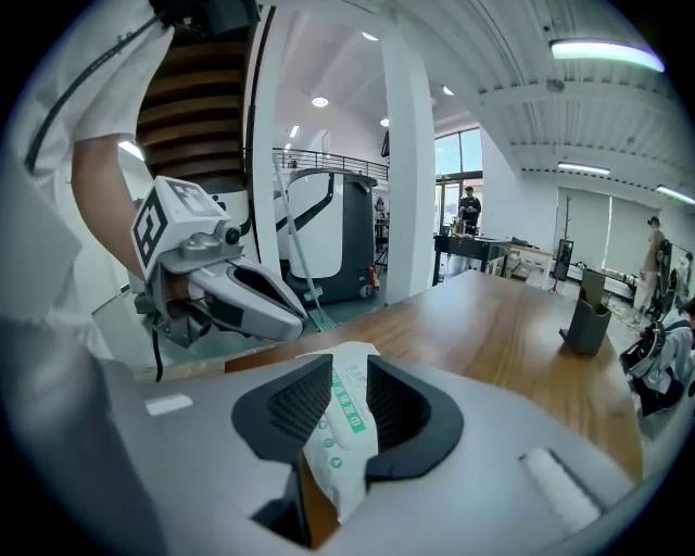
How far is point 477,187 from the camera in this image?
4.24m

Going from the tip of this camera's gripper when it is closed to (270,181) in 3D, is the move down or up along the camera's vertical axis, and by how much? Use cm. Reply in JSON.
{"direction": "up", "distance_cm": 50.6}

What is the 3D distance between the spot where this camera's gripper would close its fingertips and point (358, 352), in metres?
0.11

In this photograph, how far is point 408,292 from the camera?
1.07 meters

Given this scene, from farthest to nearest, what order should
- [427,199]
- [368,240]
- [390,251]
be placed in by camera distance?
[368,240] > [390,251] > [427,199]

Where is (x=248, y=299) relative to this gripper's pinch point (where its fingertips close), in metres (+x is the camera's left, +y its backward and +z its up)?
(0.073, -0.010, 0.034)

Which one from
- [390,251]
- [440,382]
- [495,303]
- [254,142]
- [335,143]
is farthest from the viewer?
[335,143]

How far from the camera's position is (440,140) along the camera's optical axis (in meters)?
4.81

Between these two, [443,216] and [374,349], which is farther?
[443,216]

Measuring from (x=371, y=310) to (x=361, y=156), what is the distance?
7.15 meters

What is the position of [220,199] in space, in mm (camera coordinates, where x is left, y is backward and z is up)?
(1036, -1042, 607)

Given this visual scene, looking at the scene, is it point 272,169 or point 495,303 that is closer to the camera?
point 495,303

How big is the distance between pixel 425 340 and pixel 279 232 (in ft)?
6.00

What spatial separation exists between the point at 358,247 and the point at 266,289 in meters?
1.15

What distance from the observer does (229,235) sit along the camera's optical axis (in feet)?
0.47

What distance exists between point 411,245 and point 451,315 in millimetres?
704

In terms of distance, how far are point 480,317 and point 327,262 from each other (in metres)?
1.02

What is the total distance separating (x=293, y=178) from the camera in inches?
41.70

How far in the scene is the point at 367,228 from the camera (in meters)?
1.27

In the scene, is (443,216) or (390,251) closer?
(390,251)

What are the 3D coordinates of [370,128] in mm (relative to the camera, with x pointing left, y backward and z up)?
(-886, -5576, 6244)

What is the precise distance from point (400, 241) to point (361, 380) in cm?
102.0

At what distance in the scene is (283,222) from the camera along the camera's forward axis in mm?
1685

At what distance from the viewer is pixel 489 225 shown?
4.06 meters

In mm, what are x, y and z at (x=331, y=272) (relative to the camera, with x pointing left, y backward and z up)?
(139, -1235, 21)

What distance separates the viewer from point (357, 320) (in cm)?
35.5

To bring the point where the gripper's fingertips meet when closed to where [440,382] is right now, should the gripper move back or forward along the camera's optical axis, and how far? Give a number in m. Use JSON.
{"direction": "back", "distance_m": 0.045}
